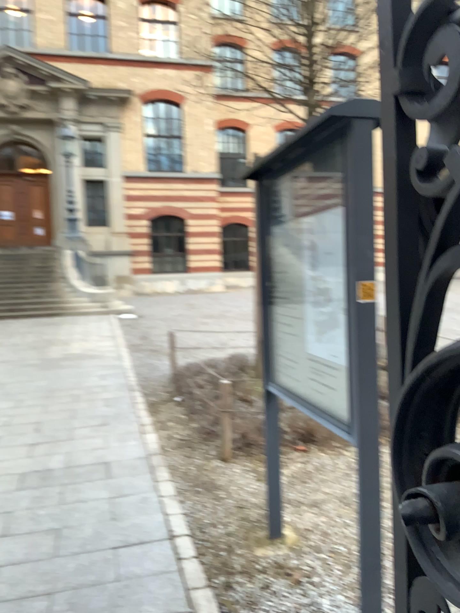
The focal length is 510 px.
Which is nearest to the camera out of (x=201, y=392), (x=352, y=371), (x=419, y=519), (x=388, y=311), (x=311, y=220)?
(x=419, y=519)

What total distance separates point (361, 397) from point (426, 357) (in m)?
1.38

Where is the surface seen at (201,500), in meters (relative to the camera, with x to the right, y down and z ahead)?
(-0.17, 1.25, 3.21)

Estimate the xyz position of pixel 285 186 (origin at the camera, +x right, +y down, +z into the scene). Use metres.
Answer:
(0.26, -0.53, 2.41)

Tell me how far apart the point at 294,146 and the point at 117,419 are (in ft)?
10.8

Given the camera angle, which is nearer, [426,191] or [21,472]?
[426,191]

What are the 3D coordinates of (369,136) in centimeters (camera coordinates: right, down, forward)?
(46, -53, 167)

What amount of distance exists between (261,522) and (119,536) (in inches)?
31.1

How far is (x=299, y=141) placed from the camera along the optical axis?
217cm

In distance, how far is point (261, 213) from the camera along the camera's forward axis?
2.66 m

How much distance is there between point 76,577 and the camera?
2459 millimetres

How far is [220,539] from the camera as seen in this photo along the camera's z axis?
9.10ft

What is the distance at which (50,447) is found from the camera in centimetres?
409

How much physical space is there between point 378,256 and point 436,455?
1131 mm

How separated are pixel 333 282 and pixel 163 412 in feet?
10.9

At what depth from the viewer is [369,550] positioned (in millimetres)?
1752

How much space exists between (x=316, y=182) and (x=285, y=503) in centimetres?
202

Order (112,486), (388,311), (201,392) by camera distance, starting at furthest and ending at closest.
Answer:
(201,392), (112,486), (388,311)

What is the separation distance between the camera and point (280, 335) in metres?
2.56

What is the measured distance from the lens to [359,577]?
1.79 metres

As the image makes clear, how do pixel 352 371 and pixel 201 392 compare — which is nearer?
pixel 352 371

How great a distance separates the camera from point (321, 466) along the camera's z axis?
11.9 feet
